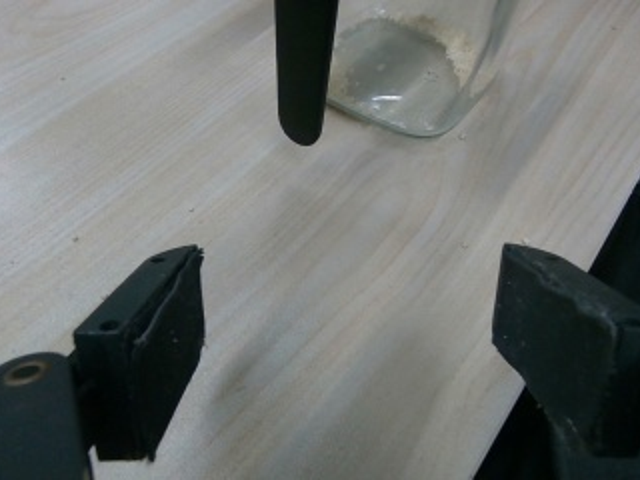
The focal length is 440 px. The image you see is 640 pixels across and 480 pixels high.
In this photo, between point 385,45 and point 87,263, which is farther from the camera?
point 385,45

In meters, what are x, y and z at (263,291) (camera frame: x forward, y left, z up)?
(0.135, 0.018, -0.016)

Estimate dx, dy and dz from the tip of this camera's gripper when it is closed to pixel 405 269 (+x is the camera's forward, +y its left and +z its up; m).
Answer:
(0.025, -0.019, -0.002)

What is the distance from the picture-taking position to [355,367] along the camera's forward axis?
123 mm

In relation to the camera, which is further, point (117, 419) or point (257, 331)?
point (257, 331)

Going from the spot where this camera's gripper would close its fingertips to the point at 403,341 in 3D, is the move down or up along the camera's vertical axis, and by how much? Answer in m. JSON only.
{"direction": "down", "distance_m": 0.022}

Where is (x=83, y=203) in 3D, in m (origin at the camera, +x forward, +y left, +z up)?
(0.152, 0.084, 0.013)

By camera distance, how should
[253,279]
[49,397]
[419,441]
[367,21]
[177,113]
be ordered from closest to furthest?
[49,397], [419,441], [253,279], [177,113], [367,21]

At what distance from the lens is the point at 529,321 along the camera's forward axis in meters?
0.083

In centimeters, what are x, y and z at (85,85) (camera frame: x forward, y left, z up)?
(18.4, 10.1, 6.6)

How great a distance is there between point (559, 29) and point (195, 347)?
0.709 ft

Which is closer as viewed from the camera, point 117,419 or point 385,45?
point 117,419

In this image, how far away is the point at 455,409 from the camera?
117 mm

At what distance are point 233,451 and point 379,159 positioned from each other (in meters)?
0.108

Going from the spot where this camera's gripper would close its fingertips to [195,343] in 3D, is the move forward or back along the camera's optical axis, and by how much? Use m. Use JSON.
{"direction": "back", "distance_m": 0.022}

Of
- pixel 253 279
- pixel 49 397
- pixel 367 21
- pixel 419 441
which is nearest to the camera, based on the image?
pixel 49 397

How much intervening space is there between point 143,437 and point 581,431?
7.0 cm

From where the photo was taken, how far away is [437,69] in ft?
0.607

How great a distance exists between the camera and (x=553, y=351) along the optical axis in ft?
0.250

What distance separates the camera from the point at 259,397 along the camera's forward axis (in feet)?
0.389

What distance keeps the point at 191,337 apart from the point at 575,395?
7.1cm

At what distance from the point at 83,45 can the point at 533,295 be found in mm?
215

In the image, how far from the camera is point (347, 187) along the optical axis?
156mm

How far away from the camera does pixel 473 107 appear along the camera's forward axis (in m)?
0.176

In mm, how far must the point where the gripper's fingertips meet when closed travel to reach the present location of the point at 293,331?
29

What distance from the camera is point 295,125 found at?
0.135m

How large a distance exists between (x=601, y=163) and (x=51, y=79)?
227mm
